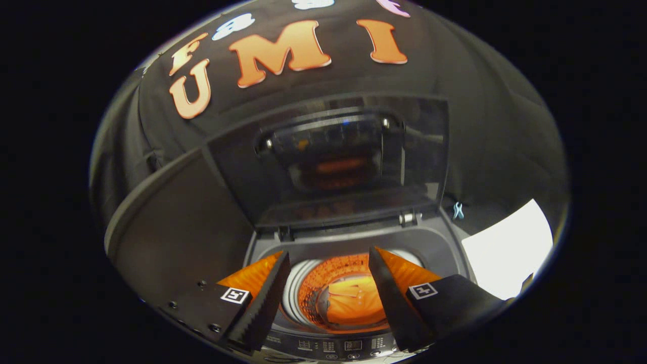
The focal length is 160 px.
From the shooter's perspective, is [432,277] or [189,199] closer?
[432,277]

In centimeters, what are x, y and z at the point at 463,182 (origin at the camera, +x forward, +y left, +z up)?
(79.1, -89.5, 1.4)

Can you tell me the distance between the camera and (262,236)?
0.34m

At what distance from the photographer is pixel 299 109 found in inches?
8.73

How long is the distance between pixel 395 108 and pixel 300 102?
439mm

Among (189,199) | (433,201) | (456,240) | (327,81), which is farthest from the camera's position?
(327,81)

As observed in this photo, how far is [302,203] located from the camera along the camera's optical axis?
1.054 feet

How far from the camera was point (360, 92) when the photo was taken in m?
0.51

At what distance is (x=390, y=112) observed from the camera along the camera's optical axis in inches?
8.72

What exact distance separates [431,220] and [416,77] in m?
0.64

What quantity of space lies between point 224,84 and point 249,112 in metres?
0.21

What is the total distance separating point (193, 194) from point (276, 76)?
1.817 ft

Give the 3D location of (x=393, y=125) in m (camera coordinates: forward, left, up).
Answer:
(0.234, -0.107, 0.110)

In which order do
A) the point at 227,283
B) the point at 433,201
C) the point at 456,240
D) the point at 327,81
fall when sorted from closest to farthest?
1. the point at 227,283
2. the point at 456,240
3. the point at 433,201
4. the point at 327,81

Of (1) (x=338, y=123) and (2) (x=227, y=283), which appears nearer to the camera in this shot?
(2) (x=227, y=283)

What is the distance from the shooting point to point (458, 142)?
62.4 centimetres

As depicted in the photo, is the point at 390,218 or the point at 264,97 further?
the point at 264,97

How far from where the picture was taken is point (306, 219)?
12.79 inches

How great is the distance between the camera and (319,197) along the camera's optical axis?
0.32 metres

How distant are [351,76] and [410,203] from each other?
0.54 meters

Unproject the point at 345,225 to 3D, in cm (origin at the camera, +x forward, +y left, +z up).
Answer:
(32.3, -3.4, -9.8)

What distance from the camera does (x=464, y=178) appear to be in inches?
30.37
